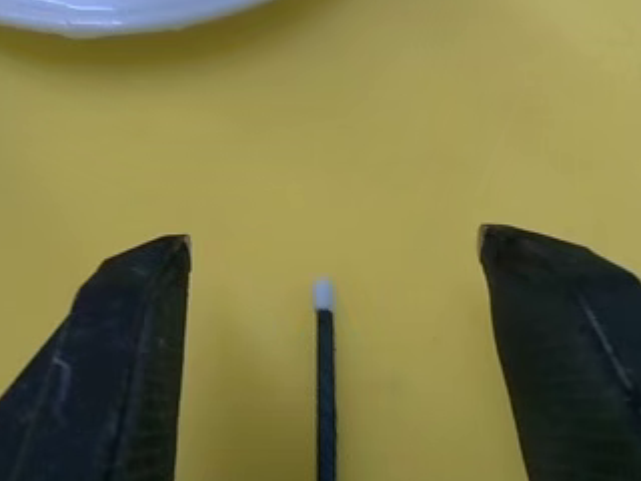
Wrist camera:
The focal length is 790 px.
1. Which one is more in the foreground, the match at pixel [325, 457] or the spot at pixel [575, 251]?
The spot at pixel [575, 251]
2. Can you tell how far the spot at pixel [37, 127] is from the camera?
Approx. 14.0cm
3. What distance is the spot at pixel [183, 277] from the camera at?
Approx. 9.2cm
